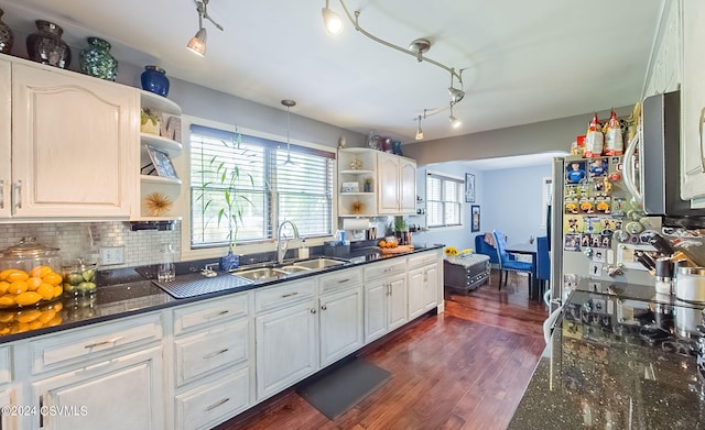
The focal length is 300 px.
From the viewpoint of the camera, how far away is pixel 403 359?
2.74m

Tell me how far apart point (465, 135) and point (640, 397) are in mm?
3412

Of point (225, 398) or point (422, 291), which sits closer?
point (225, 398)

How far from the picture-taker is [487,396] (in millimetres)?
2201

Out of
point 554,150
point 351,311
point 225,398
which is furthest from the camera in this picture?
point 554,150

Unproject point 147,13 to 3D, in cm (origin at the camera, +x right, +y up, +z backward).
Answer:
(-103, 101, -149)

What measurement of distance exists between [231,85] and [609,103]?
3.32 metres

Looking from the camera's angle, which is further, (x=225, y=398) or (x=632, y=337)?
(x=225, y=398)

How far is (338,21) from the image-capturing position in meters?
1.24

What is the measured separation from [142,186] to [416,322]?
3.08 metres

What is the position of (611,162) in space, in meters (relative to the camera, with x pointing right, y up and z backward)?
(1.77, 0.36, -2.03)

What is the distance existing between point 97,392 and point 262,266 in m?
1.32

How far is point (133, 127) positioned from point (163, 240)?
0.82 metres

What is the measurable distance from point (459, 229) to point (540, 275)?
2005 mm

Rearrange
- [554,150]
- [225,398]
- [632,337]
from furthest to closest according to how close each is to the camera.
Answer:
[554,150]
[225,398]
[632,337]

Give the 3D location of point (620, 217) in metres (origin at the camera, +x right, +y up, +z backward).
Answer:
(1.80, -0.01, -2.00)

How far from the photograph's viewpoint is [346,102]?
2717 millimetres

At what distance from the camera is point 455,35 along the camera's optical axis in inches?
66.4

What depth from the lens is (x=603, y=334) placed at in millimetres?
1154

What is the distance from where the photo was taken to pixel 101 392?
4.60ft

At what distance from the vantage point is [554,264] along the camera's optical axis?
236cm

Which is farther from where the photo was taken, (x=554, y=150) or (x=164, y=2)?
(x=554, y=150)

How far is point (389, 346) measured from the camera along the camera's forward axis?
9.80ft
